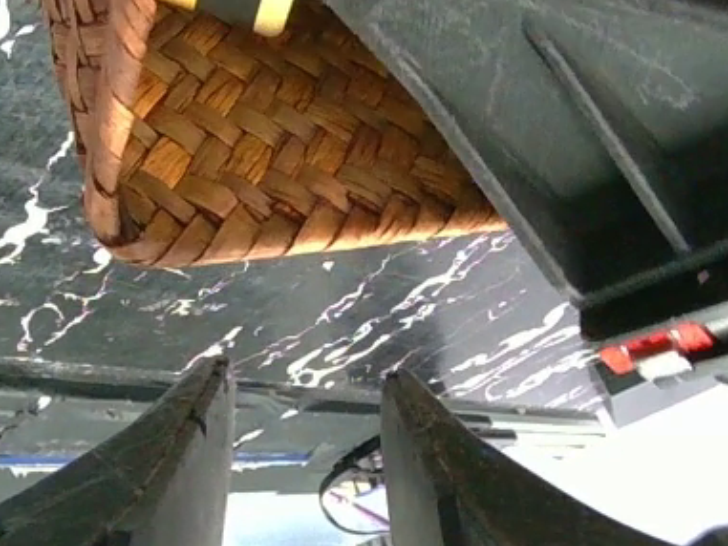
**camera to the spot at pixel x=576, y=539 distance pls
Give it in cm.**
Roughly 7.2 centimetres.

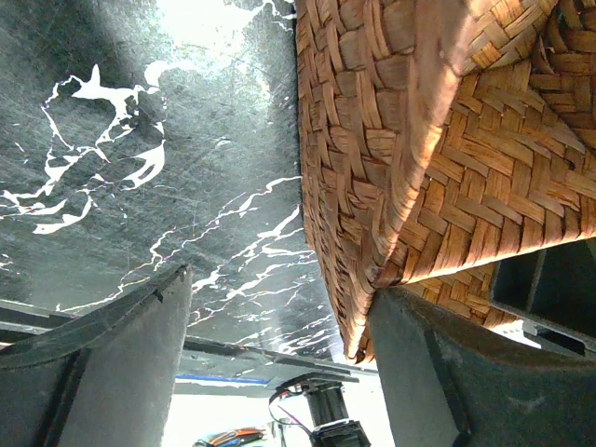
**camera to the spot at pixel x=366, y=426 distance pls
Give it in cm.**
Roughly 89.4 centimetres.

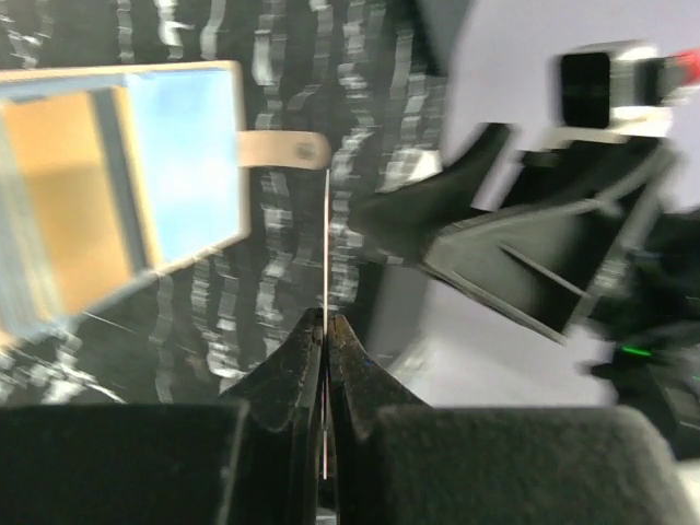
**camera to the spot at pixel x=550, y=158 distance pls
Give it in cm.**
Roughly 25.8 centimetres.

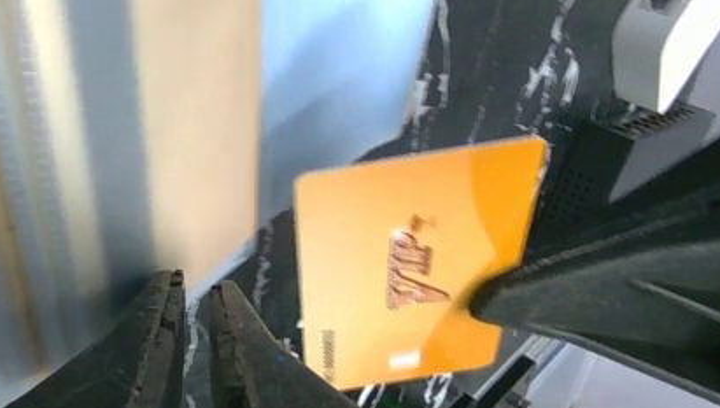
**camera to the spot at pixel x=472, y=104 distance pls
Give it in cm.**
Roughly 27.8 centimetres.

